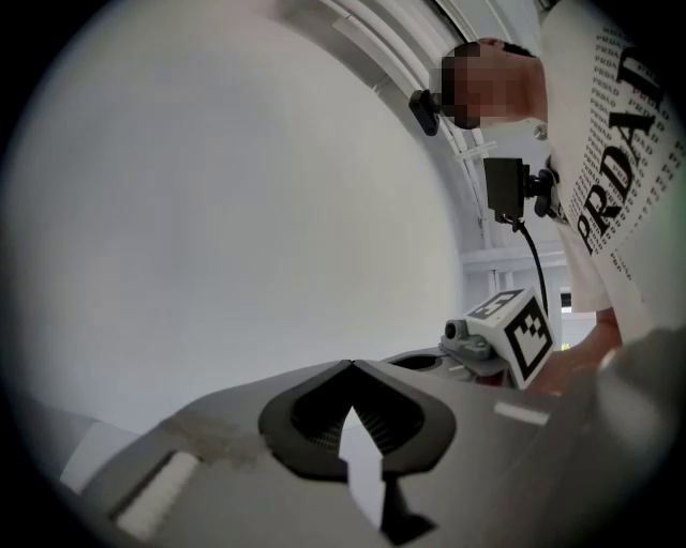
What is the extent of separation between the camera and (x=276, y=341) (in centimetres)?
36.4

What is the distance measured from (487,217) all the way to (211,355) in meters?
2.702

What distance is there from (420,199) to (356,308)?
887 mm

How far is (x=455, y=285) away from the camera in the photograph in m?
1.329

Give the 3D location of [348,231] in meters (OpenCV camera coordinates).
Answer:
(0.012, -0.150, 0.538)

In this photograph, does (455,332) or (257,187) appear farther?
(257,187)

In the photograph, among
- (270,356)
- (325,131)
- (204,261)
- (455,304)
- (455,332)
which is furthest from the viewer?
(455,304)

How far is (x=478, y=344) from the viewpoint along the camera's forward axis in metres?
0.111

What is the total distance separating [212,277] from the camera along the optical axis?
28.9 centimetres

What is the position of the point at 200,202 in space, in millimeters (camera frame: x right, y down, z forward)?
(-322, -163, 272)

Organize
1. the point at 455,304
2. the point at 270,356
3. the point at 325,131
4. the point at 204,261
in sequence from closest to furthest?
the point at 204,261 → the point at 270,356 → the point at 325,131 → the point at 455,304

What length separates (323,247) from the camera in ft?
1.542

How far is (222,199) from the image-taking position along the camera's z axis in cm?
30.3

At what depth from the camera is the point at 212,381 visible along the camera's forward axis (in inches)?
10.19

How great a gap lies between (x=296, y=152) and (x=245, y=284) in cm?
42.6

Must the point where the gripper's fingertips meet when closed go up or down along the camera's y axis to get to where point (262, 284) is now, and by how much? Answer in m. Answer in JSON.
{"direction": "up", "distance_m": 0.033}

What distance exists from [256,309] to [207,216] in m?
0.241

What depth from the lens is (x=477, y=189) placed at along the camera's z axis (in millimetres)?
1384

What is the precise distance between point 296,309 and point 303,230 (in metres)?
0.217

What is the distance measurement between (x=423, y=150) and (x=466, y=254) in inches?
46.51

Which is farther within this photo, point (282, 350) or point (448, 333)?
point (282, 350)

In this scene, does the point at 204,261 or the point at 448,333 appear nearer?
the point at 448,333

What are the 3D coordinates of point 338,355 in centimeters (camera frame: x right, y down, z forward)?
(-2.2, 25.1, 47.4)

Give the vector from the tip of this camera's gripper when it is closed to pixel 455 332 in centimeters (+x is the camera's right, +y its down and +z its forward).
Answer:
(10.9, 0.7, 3.8)

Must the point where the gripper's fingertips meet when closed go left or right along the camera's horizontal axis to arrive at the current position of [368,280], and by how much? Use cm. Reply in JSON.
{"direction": "right", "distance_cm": 7.5}

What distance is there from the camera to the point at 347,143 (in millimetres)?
572

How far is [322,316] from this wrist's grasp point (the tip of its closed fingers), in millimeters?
354
